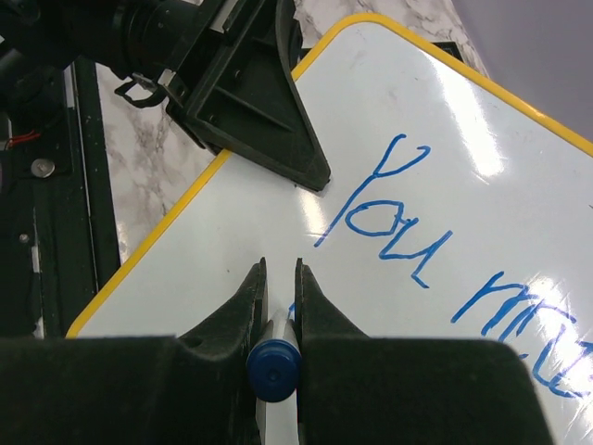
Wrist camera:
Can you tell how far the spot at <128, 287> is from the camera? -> 210 mm
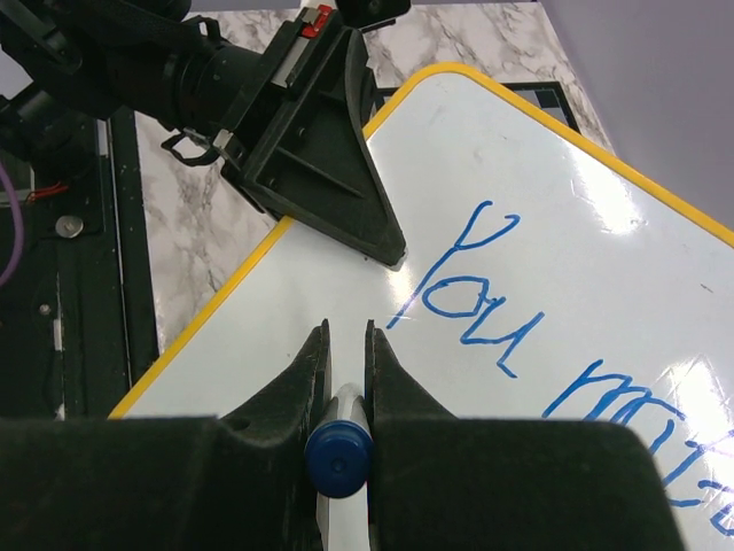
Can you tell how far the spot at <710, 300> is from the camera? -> 218 mm
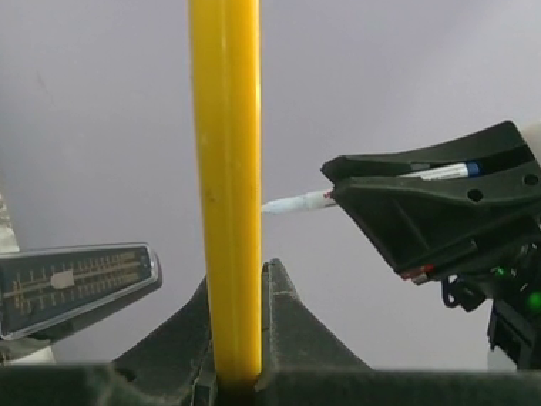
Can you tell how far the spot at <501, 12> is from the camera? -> 766 mm
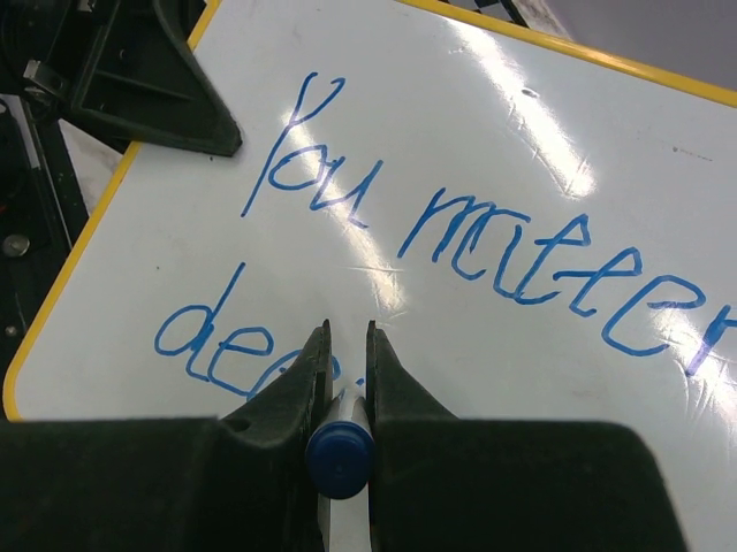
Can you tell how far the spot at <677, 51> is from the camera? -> 534 mm
